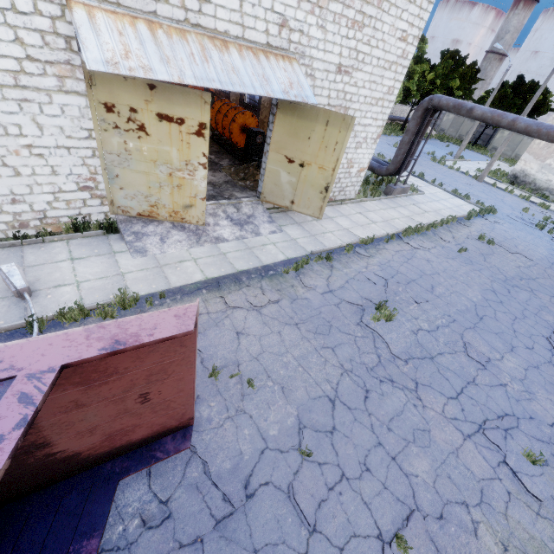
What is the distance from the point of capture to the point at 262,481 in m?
4.55

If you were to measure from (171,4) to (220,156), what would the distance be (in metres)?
8.60

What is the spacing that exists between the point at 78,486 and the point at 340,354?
541 cm

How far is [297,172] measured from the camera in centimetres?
1073

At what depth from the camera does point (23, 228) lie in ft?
25.3

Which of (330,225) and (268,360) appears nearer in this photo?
(268,360)

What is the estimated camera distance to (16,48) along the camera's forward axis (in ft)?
18.7

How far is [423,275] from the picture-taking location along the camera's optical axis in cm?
1062

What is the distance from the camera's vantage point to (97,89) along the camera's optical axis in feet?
22.2

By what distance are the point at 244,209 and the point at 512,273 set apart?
39.6 feet

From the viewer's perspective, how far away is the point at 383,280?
9.72 meters

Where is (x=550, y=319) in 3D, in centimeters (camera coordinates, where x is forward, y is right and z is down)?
(1008, 997, 156)

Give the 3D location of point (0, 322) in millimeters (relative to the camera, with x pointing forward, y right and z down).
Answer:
(5719, -5710, 938)

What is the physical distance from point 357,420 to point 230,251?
6117 mm

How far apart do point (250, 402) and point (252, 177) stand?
10.5 metres

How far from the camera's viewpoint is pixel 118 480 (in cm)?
408

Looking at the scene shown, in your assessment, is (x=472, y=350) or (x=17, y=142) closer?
(x=17, y=142)

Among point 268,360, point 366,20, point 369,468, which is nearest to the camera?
point 369,468

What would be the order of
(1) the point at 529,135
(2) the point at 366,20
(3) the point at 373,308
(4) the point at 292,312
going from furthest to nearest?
(1) the point at 529,135 > (2) the point at 366,20 > (3) the point at 373,308 > (4) the point at 292,312

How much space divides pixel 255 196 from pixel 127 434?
392 inches

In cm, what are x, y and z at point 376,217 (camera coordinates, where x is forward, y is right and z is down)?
(1400, 505, -300)

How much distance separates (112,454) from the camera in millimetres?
4156
